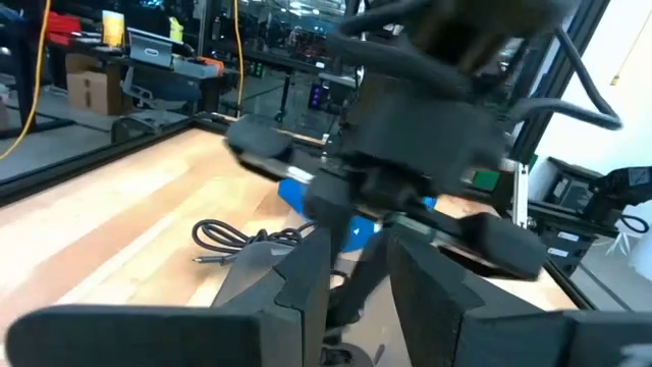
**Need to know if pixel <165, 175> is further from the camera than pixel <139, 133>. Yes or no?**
No.

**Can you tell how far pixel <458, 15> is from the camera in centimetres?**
14.8 cm.

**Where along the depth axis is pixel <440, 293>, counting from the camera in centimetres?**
6.5 cm.

